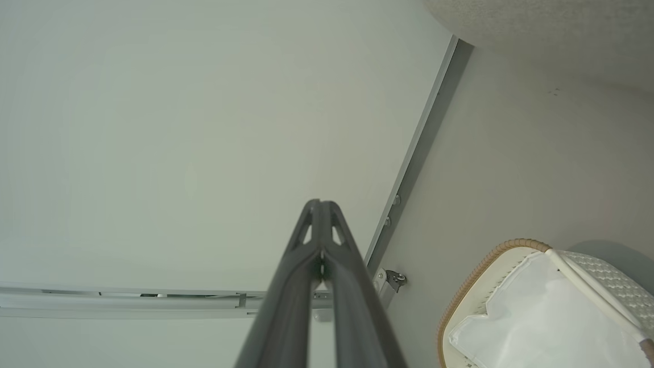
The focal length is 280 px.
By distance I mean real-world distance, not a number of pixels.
The spot at (x=49, y=177) and the spot at (x=444, y=108) are 100 cm apart.
In camera coordinates, the spot at (x=40, y=341) has a depth of 62 cm.
The distance between the lens and the spot at (x=178, y=181) is 69 cm.
The scene depth at the spot at (x=444, y=108) is 76 cm.
In this image, the depth of the spot at (x=22, y=90) is roughly 51 cm.
